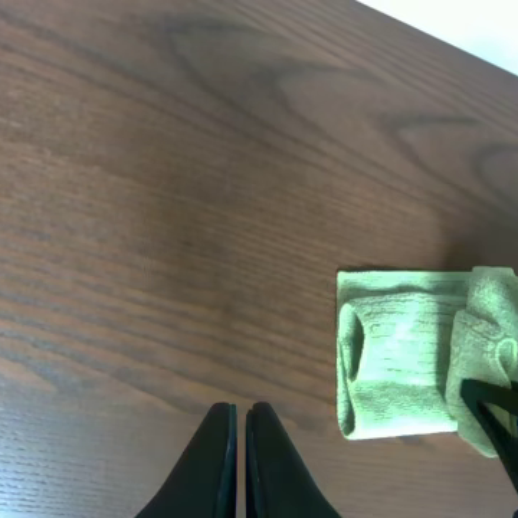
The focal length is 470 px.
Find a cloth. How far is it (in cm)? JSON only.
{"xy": [430, 324], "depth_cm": 36.6}
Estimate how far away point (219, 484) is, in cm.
6.3
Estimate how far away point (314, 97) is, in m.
0.37
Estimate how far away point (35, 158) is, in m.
0.30
